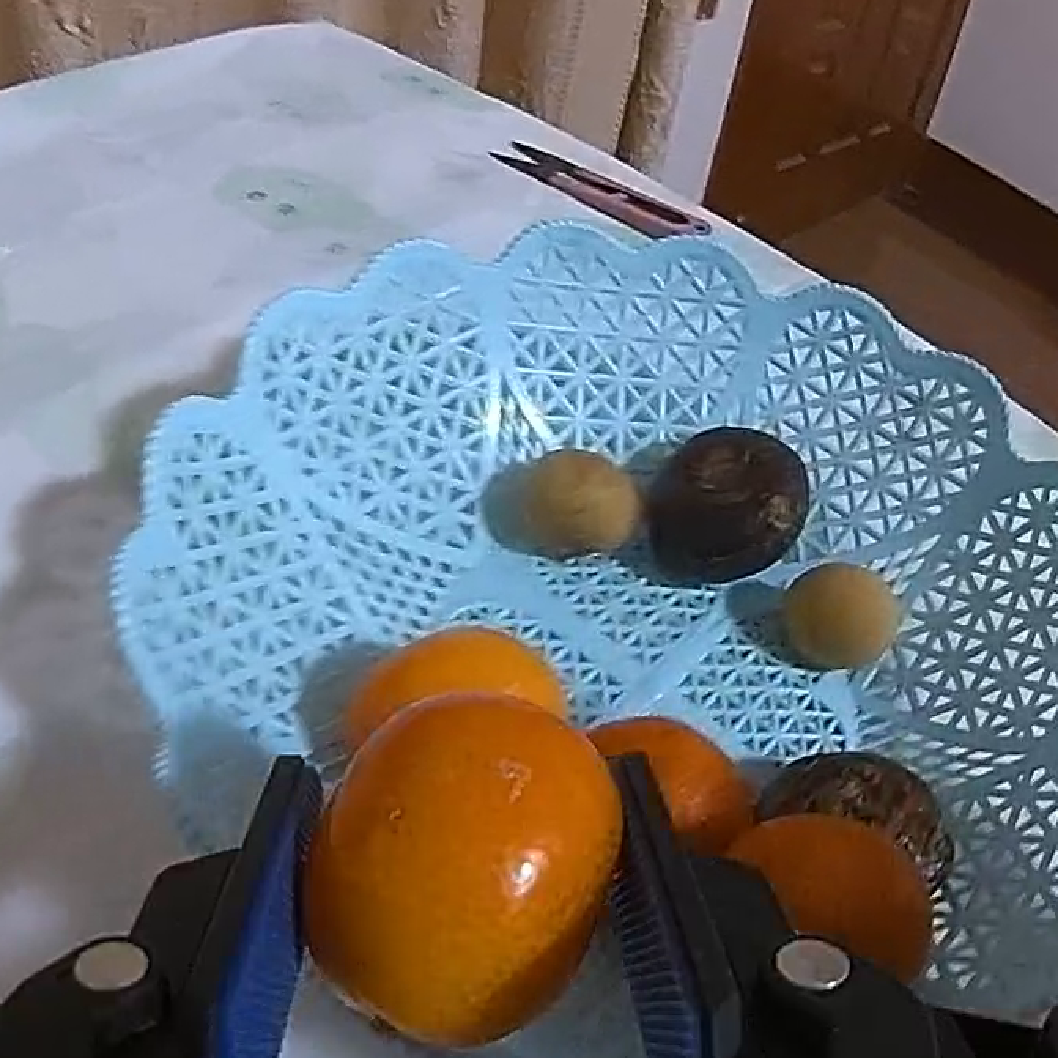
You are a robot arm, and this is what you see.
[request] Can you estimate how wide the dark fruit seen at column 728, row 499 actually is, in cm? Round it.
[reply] 4 cm
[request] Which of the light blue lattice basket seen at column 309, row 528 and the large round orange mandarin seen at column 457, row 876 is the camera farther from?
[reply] The light blue lattice basket
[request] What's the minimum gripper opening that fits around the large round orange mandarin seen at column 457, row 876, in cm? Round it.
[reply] 3 cm
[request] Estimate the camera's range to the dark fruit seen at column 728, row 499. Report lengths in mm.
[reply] 222 mm
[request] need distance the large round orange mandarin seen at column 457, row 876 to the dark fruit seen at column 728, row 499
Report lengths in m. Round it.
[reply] 0.15 m
